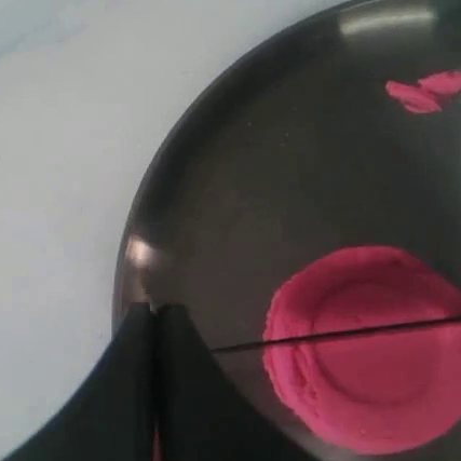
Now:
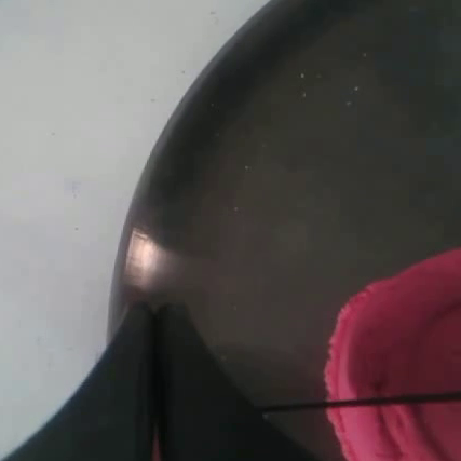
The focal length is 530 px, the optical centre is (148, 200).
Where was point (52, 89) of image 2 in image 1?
[61, 130]
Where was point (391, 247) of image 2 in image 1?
[313, 251]
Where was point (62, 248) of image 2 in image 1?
[73, 256]
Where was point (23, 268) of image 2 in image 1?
[42, 271]
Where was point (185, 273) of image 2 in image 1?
[168, 273]
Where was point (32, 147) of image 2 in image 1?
[47, 176]
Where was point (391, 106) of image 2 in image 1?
[315, 149]
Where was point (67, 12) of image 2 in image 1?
[71, 67]
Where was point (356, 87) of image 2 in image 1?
[291, 135]
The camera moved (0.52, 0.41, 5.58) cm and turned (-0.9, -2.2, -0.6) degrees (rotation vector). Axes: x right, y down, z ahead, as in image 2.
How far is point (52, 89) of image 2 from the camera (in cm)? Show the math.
Match in image 1: (61, 130)
Lens distortion: small
Without the rotation = (61, 130) rotated by (0.9, 2.2, 0.6) degrees = (82, 121)
Disparity in y = 121 − 89 = 32 px
Pixels from centre = 121 − 200 = -79 px
Depth = (focal length × move down − pixels from centre × move ahead) ÷ disparity = (530 × 0.41 − (-79) × 5.58) ÷ 32 = (217.3 − (-440.82)) ÷ 32 = 658.12 ÷ 32 = 20.6 cm
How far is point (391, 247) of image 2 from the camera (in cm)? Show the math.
Match in image 1: (313, 251)
Lens distortion: small
Without the rotation = (313, 251) rotated by (0.9, 2.2, 0.6) degrees = (335, 245)
Disparity in x = 335 − 391 = -56 px
Pixels from centre = 335 − 148 = 187 px
Depth = (focal length × move right − pixels from centre × move ahead) ÷ disparity = (530 × 0.52 − 187 × 5.58) ÷ (-56) = (275.6 − 1043.46) ÷ (-56) = -767.86 ÷ (-56) = 13.7 cm
